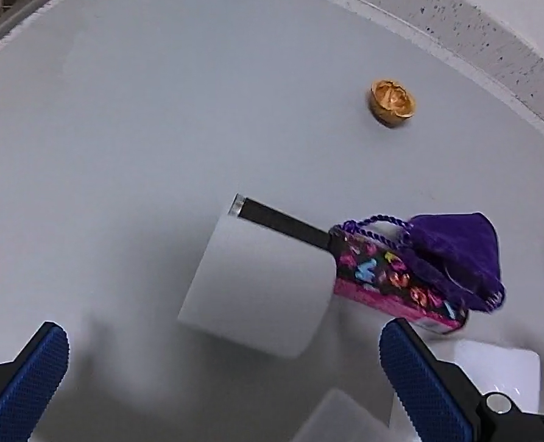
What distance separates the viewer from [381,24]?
0.32 meters

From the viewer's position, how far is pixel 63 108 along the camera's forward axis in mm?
175

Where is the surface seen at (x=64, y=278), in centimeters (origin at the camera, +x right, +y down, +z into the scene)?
(-8.6, 2.5, 13.8)

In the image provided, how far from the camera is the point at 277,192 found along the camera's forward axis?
188 millimetres

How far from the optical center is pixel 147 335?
139mm

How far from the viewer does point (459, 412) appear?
6.9cm

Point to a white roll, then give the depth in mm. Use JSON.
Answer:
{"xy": [258, 289], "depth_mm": 121}

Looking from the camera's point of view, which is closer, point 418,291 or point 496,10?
point 418,291

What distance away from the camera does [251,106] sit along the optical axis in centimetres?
21.1

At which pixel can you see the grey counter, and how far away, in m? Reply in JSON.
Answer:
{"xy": [112, 118], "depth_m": 0.181}

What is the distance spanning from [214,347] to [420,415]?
0.09m

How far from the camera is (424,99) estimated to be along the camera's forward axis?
27.2cm

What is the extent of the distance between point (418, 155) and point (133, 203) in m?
0.18

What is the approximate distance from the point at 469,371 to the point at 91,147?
20.5 cm

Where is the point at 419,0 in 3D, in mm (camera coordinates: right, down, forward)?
(154, -216, 305)

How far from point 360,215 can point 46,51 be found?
0.714ft

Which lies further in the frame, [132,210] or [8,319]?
[132,210]

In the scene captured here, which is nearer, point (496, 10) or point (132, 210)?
point (132, 210)

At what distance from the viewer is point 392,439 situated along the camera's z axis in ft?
0.48
